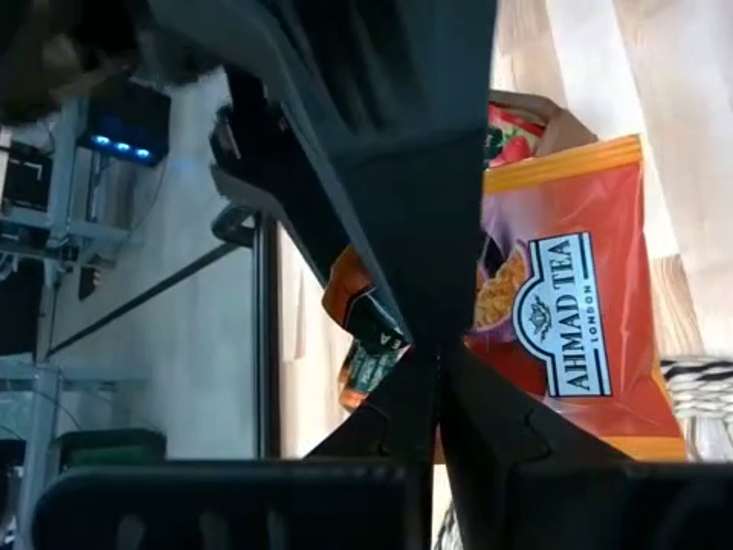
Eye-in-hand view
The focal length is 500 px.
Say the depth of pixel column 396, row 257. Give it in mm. Around 80 millimeters.
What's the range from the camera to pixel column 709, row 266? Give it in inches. Around 10.1 inches.
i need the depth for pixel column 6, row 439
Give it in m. Around 2.557 meters.
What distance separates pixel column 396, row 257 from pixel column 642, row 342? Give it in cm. Around 5.2 centimeters.
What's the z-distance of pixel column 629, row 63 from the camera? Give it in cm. Around 30.6 centimeters.
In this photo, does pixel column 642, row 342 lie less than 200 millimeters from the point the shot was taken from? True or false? True.
